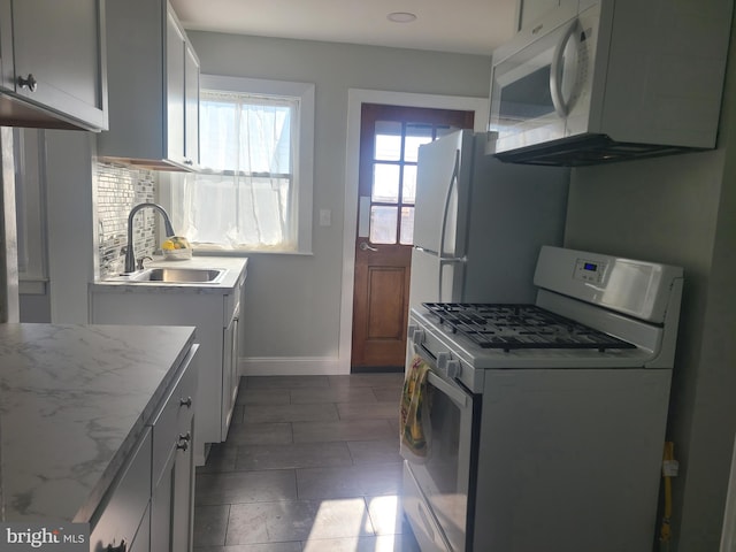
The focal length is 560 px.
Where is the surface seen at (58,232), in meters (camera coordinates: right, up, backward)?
(-1.41, 0.20, -2.55)

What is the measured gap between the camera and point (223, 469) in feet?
8.77

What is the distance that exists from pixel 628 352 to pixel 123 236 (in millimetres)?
2628

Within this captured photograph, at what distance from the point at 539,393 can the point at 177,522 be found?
1033 millimetres

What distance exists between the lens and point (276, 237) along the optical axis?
4062mm

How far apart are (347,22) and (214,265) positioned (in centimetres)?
172

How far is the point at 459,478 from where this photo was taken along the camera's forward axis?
1629 mm

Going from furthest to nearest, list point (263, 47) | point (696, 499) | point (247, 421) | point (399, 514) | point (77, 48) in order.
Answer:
point (263, 47) → point (247, 421) → point (399, 514) → point (696, 499) → point (77, 48)

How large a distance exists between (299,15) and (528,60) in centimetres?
195

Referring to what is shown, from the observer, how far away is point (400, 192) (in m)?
4.18

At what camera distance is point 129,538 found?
3.12 ft

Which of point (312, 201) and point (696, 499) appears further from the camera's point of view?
point (312, 201)

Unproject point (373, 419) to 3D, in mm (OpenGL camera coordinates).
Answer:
(31, -860, -3381)

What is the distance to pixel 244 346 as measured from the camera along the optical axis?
4059 mm

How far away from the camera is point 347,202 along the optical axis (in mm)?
4070

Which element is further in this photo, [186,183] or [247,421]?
[186,183]

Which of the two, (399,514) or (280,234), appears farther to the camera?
(280,234)

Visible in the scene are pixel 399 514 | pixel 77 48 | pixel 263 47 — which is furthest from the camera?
pixel 263 47

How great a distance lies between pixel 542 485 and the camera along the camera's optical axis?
1.62 m

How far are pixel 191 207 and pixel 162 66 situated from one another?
4.87ft

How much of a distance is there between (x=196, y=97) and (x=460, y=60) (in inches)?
75.2

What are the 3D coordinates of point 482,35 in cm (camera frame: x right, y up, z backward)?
(74, 157, -366)

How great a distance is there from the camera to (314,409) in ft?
11.4
